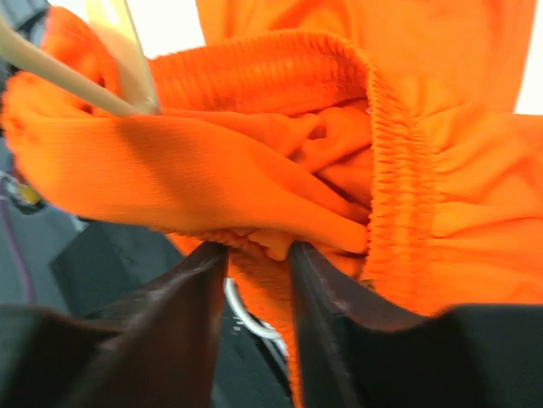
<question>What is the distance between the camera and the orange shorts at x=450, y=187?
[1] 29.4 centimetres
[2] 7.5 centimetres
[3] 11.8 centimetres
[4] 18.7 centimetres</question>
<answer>[4]</answer>
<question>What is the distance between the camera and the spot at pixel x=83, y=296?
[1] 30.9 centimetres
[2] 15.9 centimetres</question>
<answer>[1]</answer>
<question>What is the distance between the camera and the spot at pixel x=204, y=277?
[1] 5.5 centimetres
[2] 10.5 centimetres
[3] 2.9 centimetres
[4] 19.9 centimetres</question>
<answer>[2]</answer>
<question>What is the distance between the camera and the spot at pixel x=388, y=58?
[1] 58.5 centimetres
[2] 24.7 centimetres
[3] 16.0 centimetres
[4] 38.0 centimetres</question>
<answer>[2]</answer>
